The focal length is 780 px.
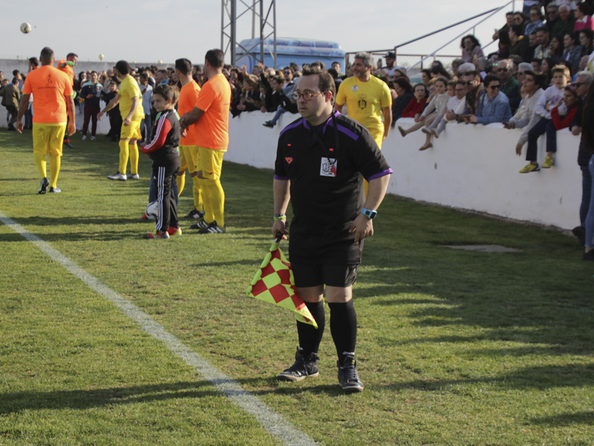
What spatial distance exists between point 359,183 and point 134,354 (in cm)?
188

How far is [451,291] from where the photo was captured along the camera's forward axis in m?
7.13

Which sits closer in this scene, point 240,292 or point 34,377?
point 34,377

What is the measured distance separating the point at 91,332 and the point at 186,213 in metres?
6.21

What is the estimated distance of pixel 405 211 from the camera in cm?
1269

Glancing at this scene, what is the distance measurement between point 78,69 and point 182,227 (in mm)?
42689

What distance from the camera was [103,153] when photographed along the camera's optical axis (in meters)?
21.3

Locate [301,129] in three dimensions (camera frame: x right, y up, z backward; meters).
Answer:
(0.03, 0.54, -4.54)

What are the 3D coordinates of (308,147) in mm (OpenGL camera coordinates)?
(66, 435, -4480)

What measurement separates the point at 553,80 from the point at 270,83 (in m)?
9.53

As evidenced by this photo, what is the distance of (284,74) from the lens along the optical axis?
2066 cm

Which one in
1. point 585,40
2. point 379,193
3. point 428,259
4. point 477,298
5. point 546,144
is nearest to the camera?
point 379,193

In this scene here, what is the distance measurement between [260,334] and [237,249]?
329 cm

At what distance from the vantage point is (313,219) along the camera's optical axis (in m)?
4.50

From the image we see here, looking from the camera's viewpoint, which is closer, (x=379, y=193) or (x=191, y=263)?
(x=379, y=193)

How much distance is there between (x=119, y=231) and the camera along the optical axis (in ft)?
32.4

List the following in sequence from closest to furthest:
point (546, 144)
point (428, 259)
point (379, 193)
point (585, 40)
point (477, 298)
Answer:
point (379, 193) < point (477, 298) < point (428, 259) < point (546, 144) < point (585, 40)

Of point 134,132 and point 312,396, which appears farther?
point 134,132

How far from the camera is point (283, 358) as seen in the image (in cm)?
512

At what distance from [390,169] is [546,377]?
1.63 metres

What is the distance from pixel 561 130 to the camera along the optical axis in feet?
35.9

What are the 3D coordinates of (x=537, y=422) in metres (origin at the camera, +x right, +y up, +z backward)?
(1.27, -1.05, -4.09)

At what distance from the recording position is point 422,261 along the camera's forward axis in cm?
858
